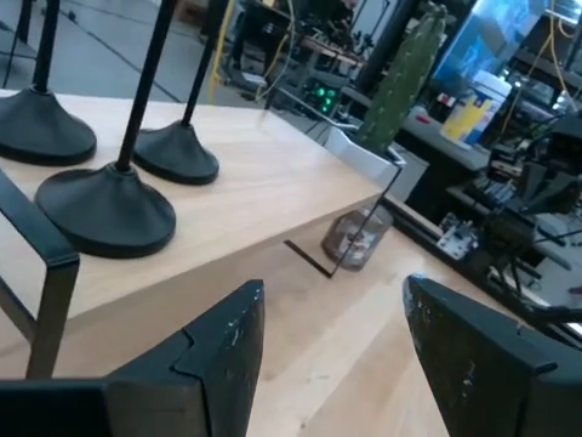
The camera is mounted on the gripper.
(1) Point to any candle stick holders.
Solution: (103, 208)
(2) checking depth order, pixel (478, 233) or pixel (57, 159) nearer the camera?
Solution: pixel (57, 159)
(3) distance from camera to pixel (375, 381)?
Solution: 41.2 centimetres
